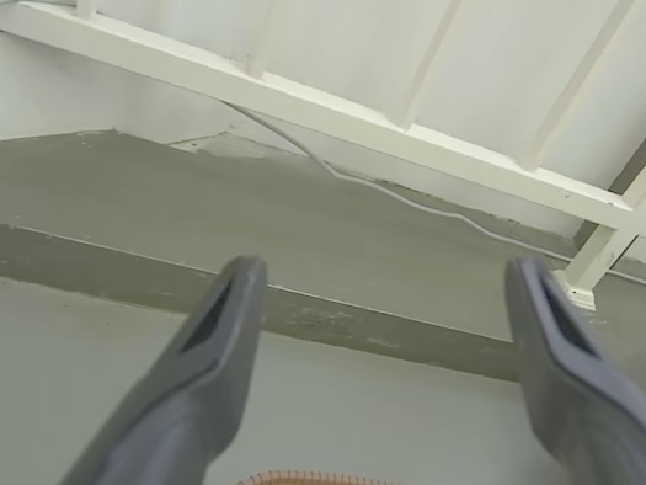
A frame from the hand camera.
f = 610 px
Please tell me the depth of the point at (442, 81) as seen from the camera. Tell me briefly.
Looking through the camera, the point at (442, 81) is about 100.0 cm away.
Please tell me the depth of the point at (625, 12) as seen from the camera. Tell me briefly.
Looking through the camera, the point at (625, 12) is about 68.3 cm away.
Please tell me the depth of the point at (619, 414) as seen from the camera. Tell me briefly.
Looking through the camera, the point at (619, 414) is about 7.1 cm away.
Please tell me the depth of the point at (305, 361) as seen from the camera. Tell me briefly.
Looking through the camera, the point at (305, 361) is about 75.6 cm away.
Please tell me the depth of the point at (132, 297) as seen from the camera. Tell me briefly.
Looking through the camera, the point at (132, 297) is about 72.7 cm away.
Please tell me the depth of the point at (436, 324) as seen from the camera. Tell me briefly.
Looking through the camera, the point at (436, 324) is about 78.8 cm away.
